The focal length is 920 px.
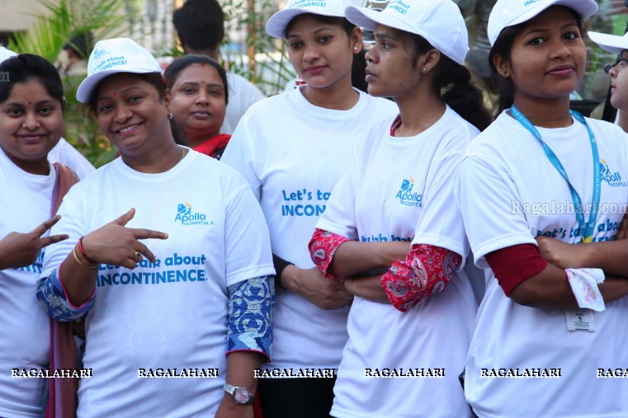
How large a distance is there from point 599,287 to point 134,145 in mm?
1680

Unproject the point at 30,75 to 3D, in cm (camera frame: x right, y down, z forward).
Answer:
(-112, -53, 364)

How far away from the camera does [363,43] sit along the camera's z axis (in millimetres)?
4459

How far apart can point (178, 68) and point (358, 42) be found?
1195 mm

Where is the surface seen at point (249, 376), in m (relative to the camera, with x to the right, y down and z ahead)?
(-0.23, 0.59, 3.28)

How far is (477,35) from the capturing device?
484 centimetres

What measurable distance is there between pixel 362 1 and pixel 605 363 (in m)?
2.74

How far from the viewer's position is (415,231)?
3094 millimetres

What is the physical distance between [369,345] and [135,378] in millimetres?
821

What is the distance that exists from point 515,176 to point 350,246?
627 millimetres

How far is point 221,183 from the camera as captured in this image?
343 centimetres

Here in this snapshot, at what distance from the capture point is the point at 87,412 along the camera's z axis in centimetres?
325

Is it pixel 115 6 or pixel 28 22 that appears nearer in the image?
pixel 115 6

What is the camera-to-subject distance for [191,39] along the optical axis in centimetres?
590

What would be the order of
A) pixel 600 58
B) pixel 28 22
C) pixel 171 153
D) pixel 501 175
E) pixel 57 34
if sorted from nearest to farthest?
pixel 501 175 < pixel 171 153 < pixel 600 58 < pixel 57 34 < pixel 28 22

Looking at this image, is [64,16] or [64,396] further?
[64,16]

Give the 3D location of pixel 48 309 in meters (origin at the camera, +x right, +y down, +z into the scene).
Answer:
(-0.96, 0.36, 3.32)

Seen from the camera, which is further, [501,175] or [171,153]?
[171,153]

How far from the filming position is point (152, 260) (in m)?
3.09

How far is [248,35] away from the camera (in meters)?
8.21

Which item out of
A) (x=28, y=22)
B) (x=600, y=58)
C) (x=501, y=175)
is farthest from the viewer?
(x=28, y=22)

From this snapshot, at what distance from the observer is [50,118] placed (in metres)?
3.63

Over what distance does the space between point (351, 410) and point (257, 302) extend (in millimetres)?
516
